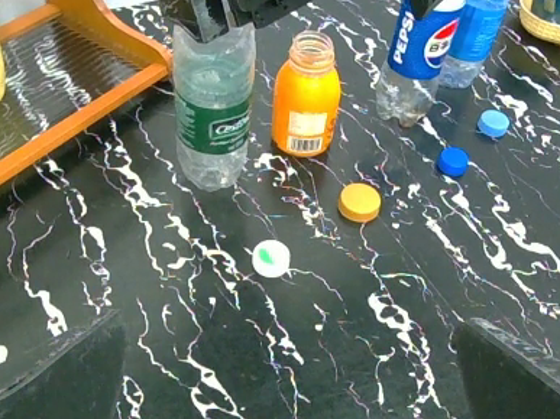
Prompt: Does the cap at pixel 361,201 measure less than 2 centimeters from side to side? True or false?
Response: false

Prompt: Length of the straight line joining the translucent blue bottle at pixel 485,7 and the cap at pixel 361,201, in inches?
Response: approx 9.9 inches

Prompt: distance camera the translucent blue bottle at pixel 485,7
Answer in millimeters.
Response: 586 millimeters from the camera.

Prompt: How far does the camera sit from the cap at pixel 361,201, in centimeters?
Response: The depth is 53.7 centimeters.

